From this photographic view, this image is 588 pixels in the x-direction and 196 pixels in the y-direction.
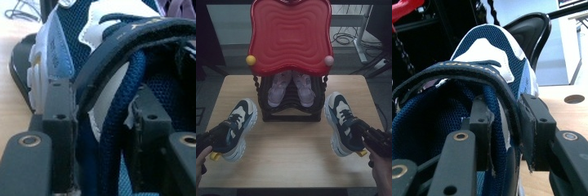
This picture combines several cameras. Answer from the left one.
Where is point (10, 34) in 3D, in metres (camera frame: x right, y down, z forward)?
(-0.166, -0.122, 0.500)

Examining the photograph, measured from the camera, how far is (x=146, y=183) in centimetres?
8.5

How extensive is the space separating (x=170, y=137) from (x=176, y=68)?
0.220 ft

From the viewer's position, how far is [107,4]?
0.166 meters

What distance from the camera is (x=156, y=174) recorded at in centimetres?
8.5

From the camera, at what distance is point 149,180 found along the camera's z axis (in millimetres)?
85

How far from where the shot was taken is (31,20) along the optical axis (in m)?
2.202

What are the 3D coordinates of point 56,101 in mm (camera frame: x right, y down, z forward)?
(-14, 1, 91)

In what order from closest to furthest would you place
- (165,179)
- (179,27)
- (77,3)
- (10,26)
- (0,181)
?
(0,181), (165,179), (179,27), (77,3), (10,26)

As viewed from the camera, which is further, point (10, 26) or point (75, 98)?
point (10, 26)

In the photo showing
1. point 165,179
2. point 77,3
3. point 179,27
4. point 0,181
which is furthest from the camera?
point 77,3

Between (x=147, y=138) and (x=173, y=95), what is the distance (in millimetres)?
65

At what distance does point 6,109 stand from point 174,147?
298mm

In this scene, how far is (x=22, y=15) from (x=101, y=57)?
230.1cm

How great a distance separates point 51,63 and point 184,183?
9.5 cm

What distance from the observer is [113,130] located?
3.58 inches

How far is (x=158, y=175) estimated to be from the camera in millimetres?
85

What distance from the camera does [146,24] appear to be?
0.326ft

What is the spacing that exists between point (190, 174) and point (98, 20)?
113mm

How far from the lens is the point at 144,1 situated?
0.182 m

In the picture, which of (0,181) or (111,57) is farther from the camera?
(111,57)

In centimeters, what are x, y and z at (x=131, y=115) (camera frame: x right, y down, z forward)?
(1.1, 0.6, 9.1)

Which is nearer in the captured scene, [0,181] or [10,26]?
[0,181]
